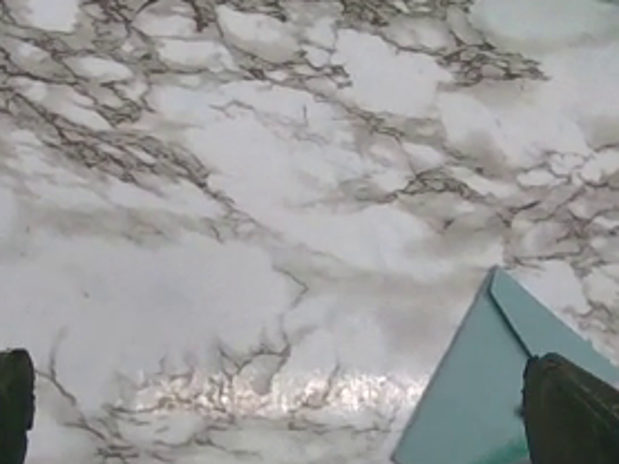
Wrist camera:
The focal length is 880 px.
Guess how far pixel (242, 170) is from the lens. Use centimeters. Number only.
37.4

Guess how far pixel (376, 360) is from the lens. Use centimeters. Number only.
37.5

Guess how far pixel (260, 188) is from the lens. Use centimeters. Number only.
37.5

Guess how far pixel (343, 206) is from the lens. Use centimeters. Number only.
39.0

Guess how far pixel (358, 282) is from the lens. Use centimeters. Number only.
38.2

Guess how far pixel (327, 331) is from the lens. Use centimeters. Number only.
36.9

